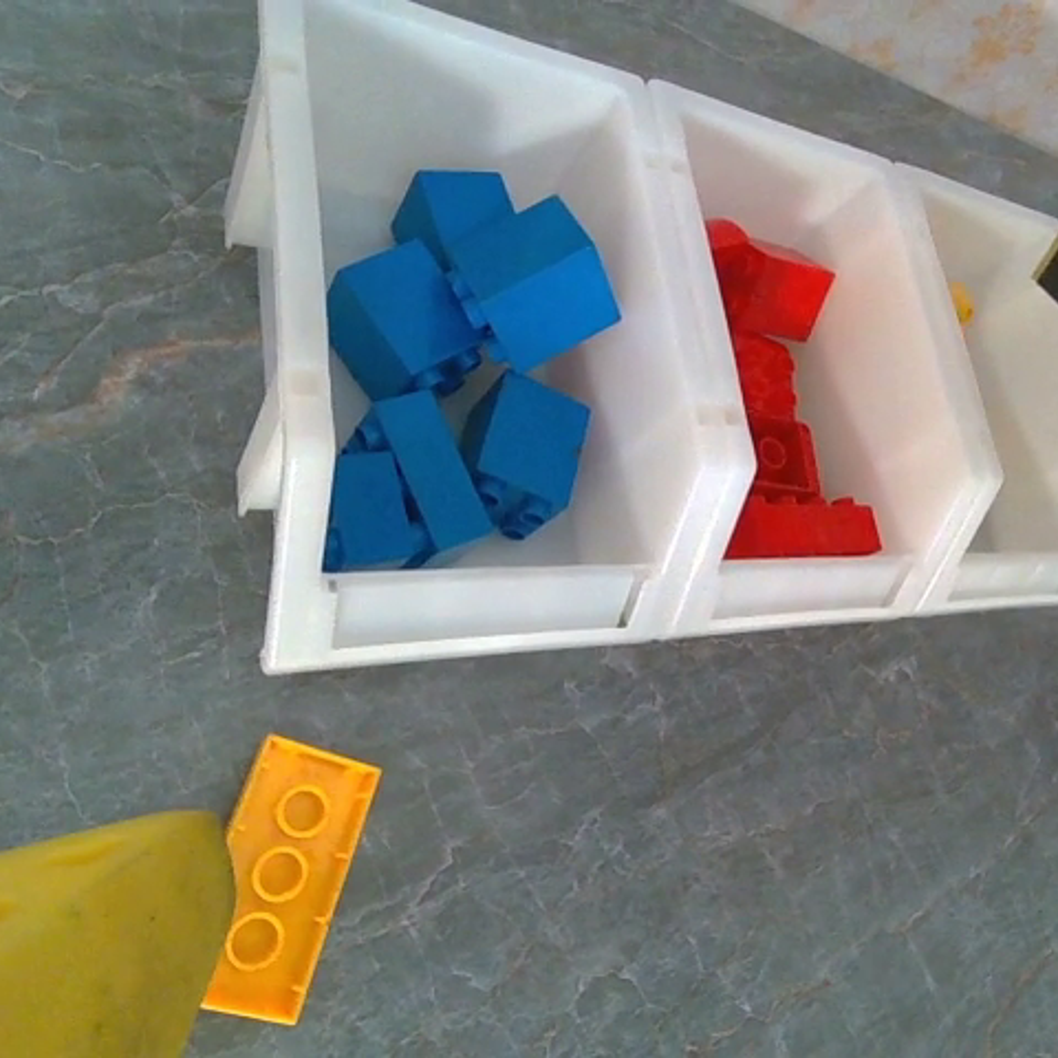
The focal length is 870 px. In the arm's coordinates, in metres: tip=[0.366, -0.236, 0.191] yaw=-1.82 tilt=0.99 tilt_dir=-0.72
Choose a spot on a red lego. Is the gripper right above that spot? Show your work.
Red lego: pixel (763, 362)
Spot straight below the gripper: (295, 874)
Gap right in the picture ≈ 0.155 m
Gap up in the picture ≈ 0.197 m
Picture right, in the arm's axes = (cos(yaw), sin(yaw)) = (cos(-1.82), sin(-1.82)) = (-0.247, -0.969)
Picture up, in the arm's axes = (-sin(yaw), cos(yaw)) = (0.969, -0.247)
Move = gap right * picture right + gap up * picture up = 0.155 * (-0.247, -0.969) + 0.197 * (0.969, -0.247) = (0.153, -0.199) m
Target = tip + move = (0.366, -0.236) + (0.153, -0.199) = (0.519, -0.435) m
Distance to move = sqrt(0.153^2 + (-0.199)^2) = 0.251 m
Lined up (within 0.02 m)? 0.251 >= 0.02, so no
